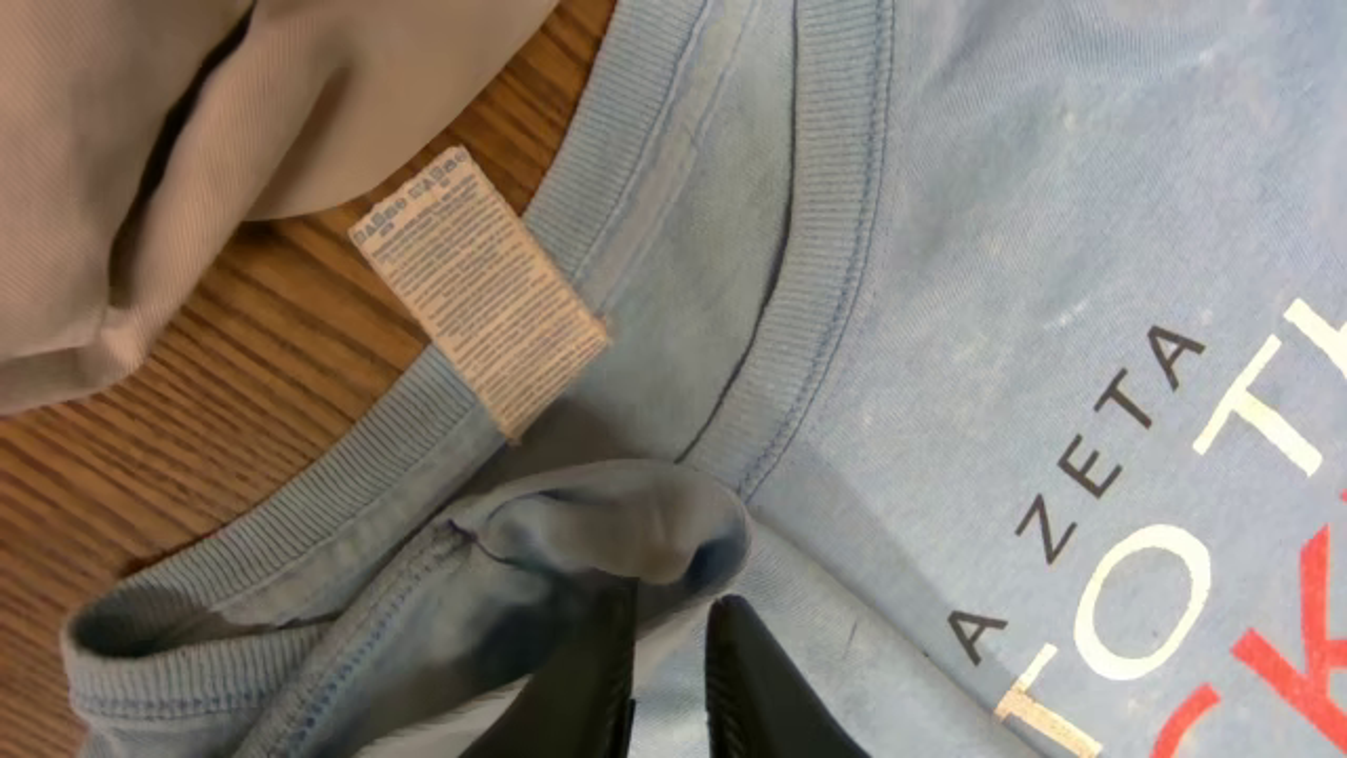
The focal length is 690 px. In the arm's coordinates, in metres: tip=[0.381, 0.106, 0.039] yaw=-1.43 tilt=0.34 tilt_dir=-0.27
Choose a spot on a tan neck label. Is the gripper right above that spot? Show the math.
Tan neck label: pixel (447, 243)
Spot straight below the gripper: (643, 527)
Gap right in the picture ≈ -0.037 m
Gap up in the picture ≈ 0.054 m
Picture right, in the arm's axes = (cos(yaw), sin(yaw)) = (cos(-1.43), sin(-1.43)) = (0.140, -0.990)
Picture up, in the arm's axes = (-sin(yaw), cos(yaw)) = (0.990, 0.140)
Move = gap right × picture right + gap up × picture up = -0.037 × (0.140, -0.990) + 0.054 × (0.990, 0.140) = (0.048, 0.044) m
Target = tip + move = (0.381, 0.106) + (0.048, 0.044) = (0.429, 0.150) m
Length of the move = √(0.048² + 0.044²) = 0.065 m
Lined up (within 0.02 m)? 0.065 ≥ 0.02, so no
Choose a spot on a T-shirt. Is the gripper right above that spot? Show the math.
T-shirt: pixel (941, 230)
Spot straight below the gripper: (643, 527)
Gap right in the picture ≈ 0.062 m
Gap up in the picture ≈ 0.058 m
Picture right, in the arm's axes = (cos(yaw), sin(yaw)) = (cos(-1.43), sin(-1.43)) = (0.140, -0.990)
Picture up, in the arm's axes = (-sin(yaw), cos(yaw)) = (0.990, 0.140)
Move = gap right × picture right + gap up × picture up = 0.062 × (0.140, -0.990) + 0.058 × (0.990, 0.140) = (0.066, -0.053) m
Target = tip + move = (0.381, 0.106) + (0.066, -0.053) = (0.447, 0.053) m
Length of the move = √(0.066² + (-0.053)²) = 0.085 m
Lined up (within 0.02 m)? 0.085 ≥ 0.02, so no
